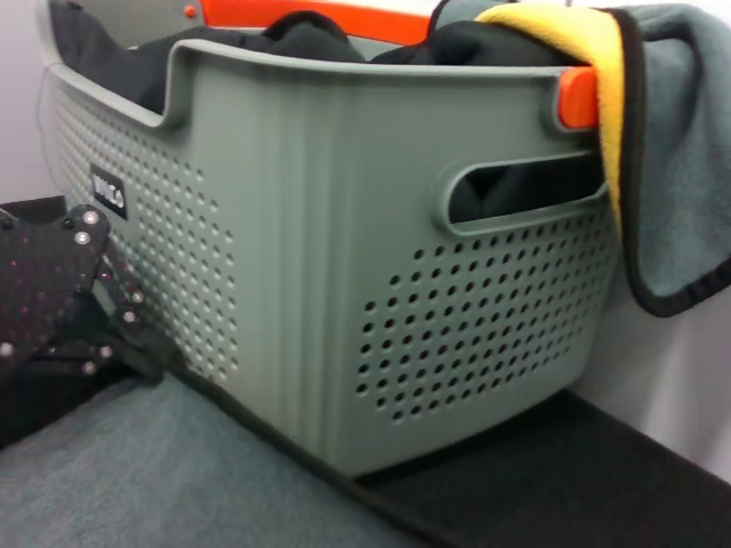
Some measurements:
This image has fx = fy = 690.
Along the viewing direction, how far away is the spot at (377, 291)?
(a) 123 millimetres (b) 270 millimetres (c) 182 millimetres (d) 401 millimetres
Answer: b
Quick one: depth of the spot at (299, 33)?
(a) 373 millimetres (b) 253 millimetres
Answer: b
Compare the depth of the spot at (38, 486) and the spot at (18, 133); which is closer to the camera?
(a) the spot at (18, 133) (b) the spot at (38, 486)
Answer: b
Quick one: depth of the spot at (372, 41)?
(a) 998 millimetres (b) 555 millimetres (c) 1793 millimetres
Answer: b
